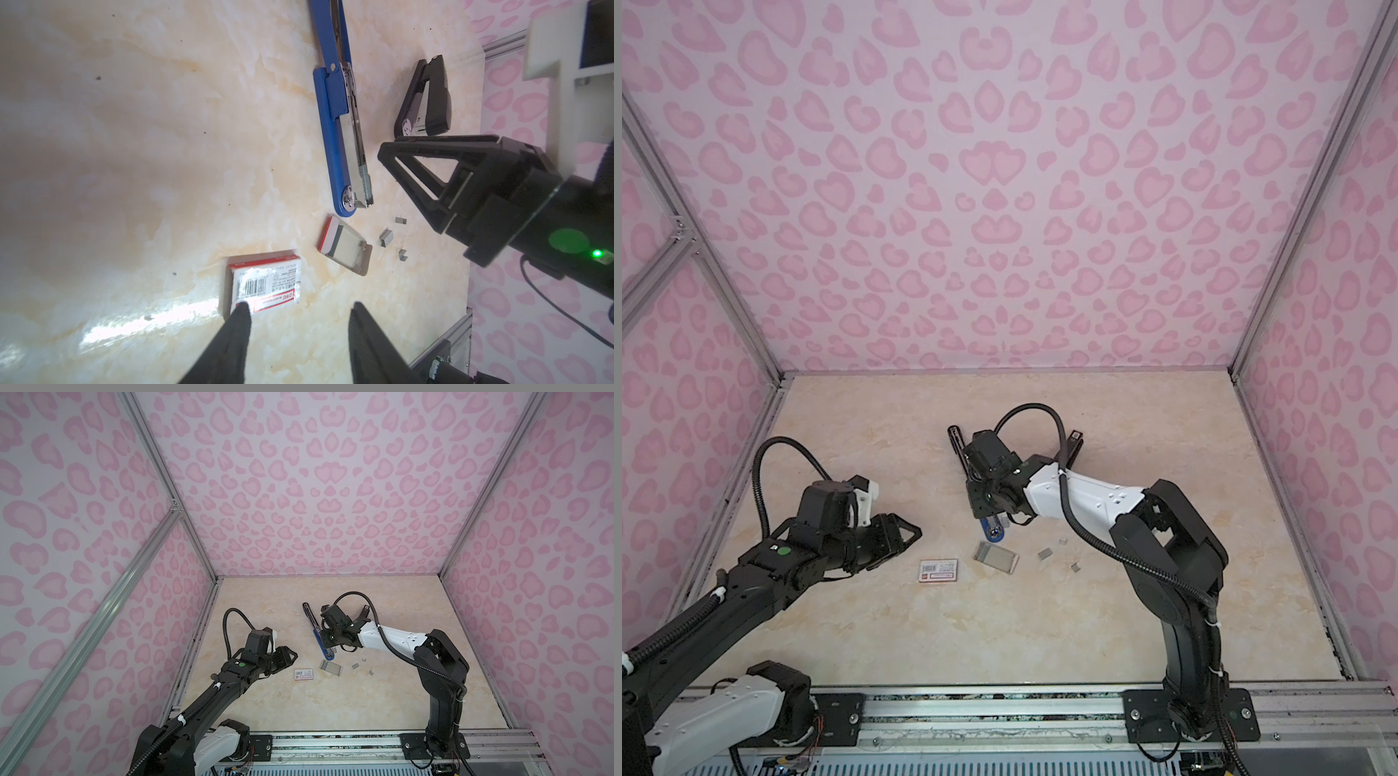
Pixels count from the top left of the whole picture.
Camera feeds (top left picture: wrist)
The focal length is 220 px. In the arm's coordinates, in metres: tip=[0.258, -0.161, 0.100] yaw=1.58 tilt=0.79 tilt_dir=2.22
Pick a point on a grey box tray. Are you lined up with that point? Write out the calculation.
Grey box tray: at (346, 247)
Going straight down, the gripper lands at: (220, 260)
Offset right in the image ≈ 0.148 m
Offset up in the image ≈ -0.015 m, after correcting for the viewing angle (in raw pixels, the point is above the landing spot)
Image right, in the arm's axes = (cos(yaw), sin(yaw)) = (cos(1.58), sin(1.58)) = (-0.009, 1.000)
Image up, in the arm's axes = (-sin(yaw), cos(yaw)) = (-1.000, -0.009)
Move = offset right * image right + offset up * image up = 0.148 * (-0.009, 1.000) + (-0.015) * (-1.000, -0.009) = (0.014, 0.148) m
Target = tip + move = (0.258, -0.161) + (0.014, 0.148) = (0.272, -0.013) m
Length of the move = sqrt(0.014^2 + 0.148^2) = 0.149 m
Lined up (within 0.02 m)? 0.149 >= 0.02, so no
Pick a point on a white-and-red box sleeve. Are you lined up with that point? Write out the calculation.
White-and-red box sleeve: at (266, 285)
Going straight down, the gripper lands at: (220, 260)
Offset right in the image ≈ 0.034 m
Offset up in the image ≈ -0.024 m
Image right, in the arm's axes = (cos(yaw), sin(yaw)) = (cos(1.58), sin(1.58)) = (-0.009, 1.000)
Image up, in the arm's axes = (-sin(yaw), cos(yaw)) = (-1.000, -0.009)
Move = offset right * image right + offset up * image up = 0.034 * (-0.009, 1.000) + (-0.024) * (-1.000, -0.009) = (0.024, 0.034) m
Target = tip + move = (0.258, -0.161) + (0.024, 0.034) = (0.282, -0.127) m
Length of the move = sqrt(0.024^2 + 0.034^2) = 0.042 m
Lined up (within 0.02 m)? 0.042 >= 0.02, so no
